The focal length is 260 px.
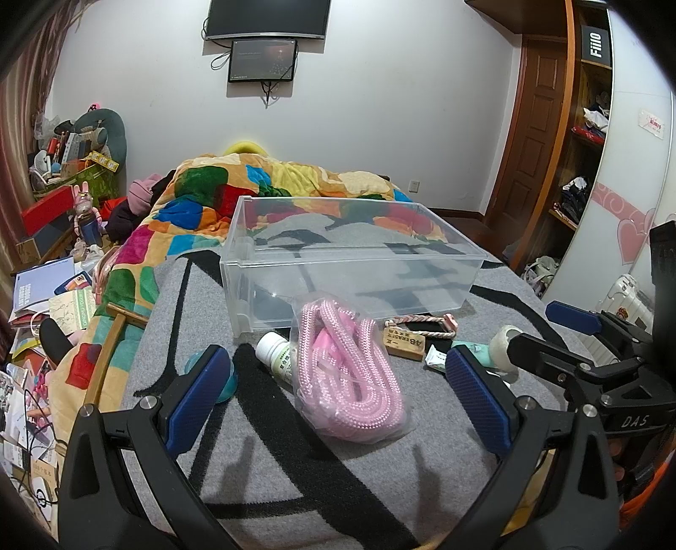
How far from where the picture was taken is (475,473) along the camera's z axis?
121mm

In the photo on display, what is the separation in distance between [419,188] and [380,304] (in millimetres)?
2076

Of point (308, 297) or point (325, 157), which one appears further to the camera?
point (325, 157)

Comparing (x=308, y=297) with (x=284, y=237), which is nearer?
(x=308, y=297)

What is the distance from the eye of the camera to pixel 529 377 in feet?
0.634

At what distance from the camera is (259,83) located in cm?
125.2

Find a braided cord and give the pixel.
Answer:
(420, 333)

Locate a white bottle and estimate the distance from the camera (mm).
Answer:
(276, 358), 175 mm

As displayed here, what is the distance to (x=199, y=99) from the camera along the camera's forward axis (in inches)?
46.79

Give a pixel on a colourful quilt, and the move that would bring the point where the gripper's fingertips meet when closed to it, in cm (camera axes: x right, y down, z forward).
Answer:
[296,191], offset (-14.3, -32.0, 72.7)

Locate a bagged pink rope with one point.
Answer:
(350, 372)

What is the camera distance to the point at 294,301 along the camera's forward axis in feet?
0.683

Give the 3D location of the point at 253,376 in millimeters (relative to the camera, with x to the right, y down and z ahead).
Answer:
(-65, 80, 182)

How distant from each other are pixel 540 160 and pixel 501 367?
7.419 feet

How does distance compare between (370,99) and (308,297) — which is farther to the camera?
(370,99)

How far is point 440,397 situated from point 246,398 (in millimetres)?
150

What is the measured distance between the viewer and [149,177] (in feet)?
2.655

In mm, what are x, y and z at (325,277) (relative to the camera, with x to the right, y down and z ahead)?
(-10, 3, 206)

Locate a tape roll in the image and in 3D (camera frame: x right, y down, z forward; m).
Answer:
[500, 343], at (0.144, 0.062, 0.192)

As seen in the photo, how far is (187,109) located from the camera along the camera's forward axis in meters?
1.200

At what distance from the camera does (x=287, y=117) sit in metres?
1.452

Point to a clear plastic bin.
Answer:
[350, 277]

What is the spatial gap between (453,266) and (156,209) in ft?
2.546
